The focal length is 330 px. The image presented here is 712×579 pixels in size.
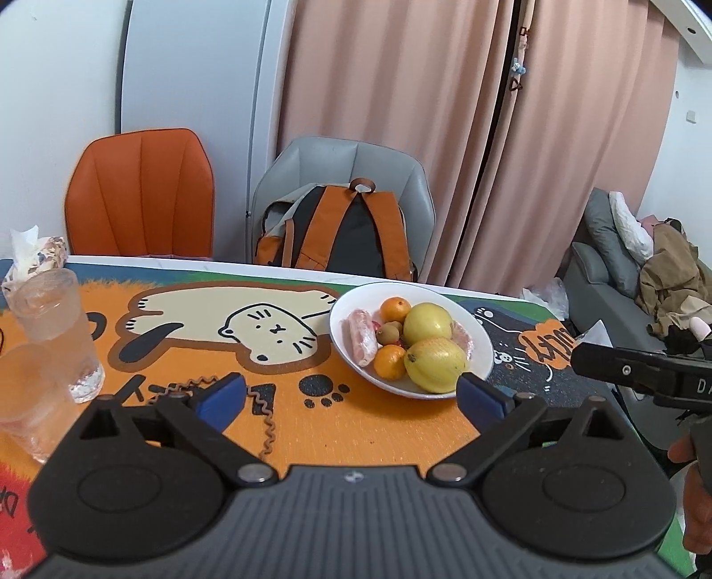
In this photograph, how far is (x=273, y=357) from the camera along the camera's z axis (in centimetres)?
37.8

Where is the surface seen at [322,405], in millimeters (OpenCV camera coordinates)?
(-31, 115, 334)

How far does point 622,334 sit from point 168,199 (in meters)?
2.13

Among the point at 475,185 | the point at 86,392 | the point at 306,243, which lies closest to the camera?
the point at 86,392

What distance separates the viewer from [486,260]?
181.3 centimetres

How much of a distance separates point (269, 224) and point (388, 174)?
0.35 metres

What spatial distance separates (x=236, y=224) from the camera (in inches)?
42.64

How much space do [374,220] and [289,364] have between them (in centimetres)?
50.5

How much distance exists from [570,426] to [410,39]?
5.260 ft

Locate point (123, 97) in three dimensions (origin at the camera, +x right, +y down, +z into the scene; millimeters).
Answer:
(-764, -663, 756)

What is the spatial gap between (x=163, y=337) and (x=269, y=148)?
2.721ft

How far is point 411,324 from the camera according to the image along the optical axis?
1.292 feet

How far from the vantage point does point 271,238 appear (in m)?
0.76

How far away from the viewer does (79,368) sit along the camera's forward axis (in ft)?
0.80

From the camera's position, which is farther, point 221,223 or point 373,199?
point 221,223

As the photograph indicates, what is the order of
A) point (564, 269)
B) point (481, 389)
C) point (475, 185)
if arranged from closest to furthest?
point (481, 389)
point (475, 185)
point (564, 269)

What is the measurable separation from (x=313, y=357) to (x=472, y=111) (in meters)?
1.46

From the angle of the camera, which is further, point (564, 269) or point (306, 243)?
point (564, 269)

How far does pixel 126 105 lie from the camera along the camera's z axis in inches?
30.53

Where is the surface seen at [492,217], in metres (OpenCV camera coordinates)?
(0.761, -0.428, 1.642)

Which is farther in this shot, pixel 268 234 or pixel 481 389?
pixel 268 234

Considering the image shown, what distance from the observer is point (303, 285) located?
0.51 m

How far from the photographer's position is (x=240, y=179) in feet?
3.31
